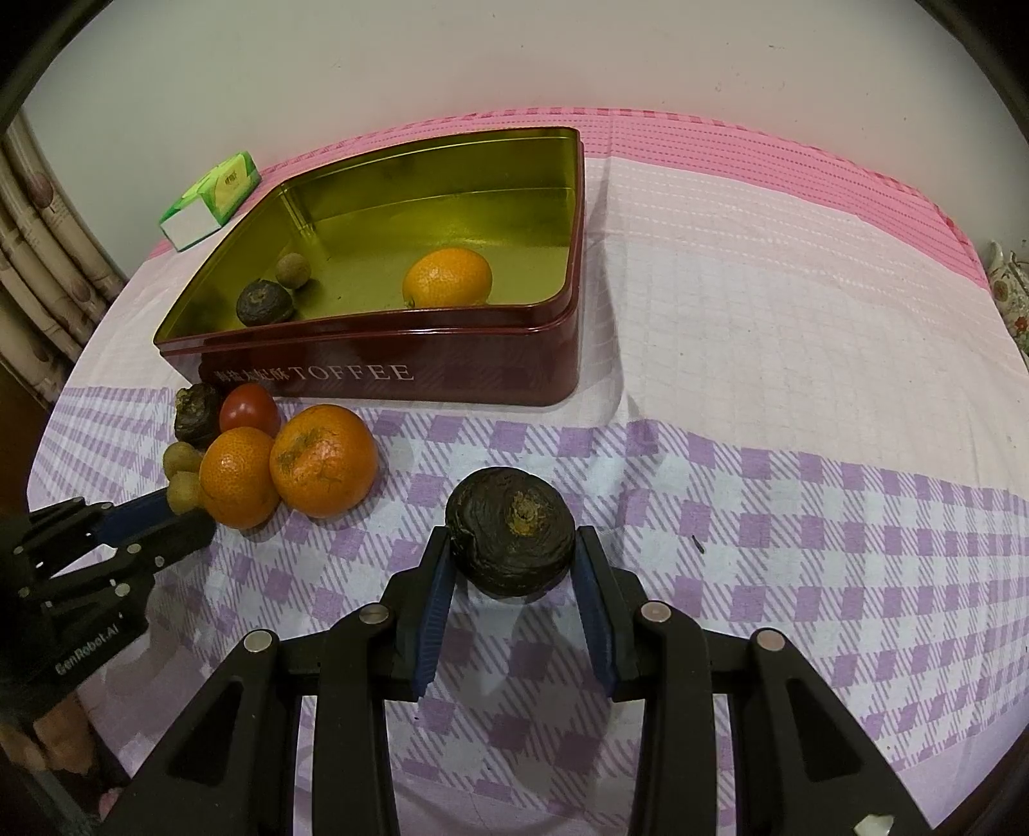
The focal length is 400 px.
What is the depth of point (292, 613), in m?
0.128
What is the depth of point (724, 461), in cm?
13.4
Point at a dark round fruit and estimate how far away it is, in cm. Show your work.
Position in the image: (512, 527)
Edge pixels: (498, 467), (524, 595)
Size in pixels = sqrt((524 - 498)^2 + (595 - 467)^2) = 131 px
Actual size: about 3.9 cm
Depth = focal length * actual size / size in pixels = 400 * 3.9 / 131 = 11.9 cm
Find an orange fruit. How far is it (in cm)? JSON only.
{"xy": [323, 454], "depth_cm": 12.4}
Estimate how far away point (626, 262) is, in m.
0.189
